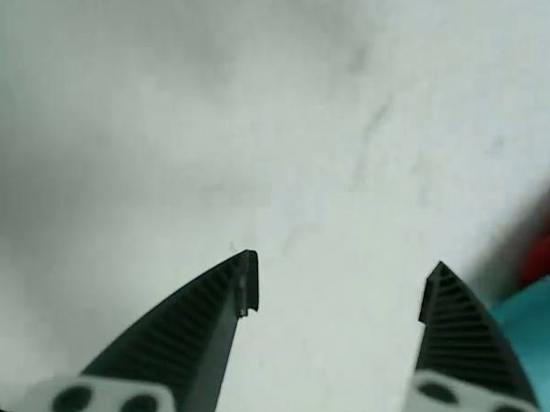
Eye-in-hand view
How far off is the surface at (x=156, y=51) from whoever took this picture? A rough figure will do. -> 16 centimetres
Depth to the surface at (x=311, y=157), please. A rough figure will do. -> 17 centimetres
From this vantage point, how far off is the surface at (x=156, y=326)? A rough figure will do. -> 10 centimetres
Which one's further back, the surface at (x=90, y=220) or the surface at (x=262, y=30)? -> The surface at (x=90, y=220)
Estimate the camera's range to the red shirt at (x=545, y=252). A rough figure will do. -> 18 centimetres
